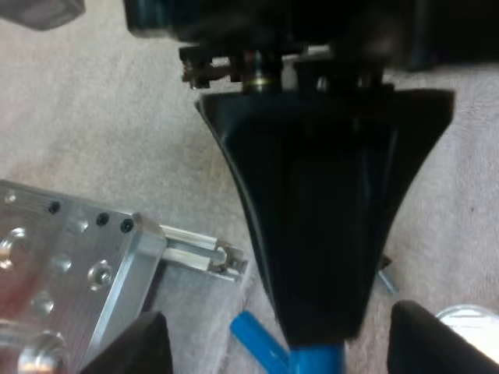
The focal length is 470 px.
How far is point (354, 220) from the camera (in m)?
0.117
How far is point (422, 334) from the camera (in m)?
0.084
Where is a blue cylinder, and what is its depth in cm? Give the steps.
Location: (246, 329)
Opposite edges: (252, 354), (271, 336)
Size in pixels = sqrt((271 - 252)^2 + (354 - 336)^2) = 26 px
True size: about 1.7 cm
Depth = focal length * true size / size in pixels = 470 * 1.7 / 26 = 30.7 cm
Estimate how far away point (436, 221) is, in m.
0.318
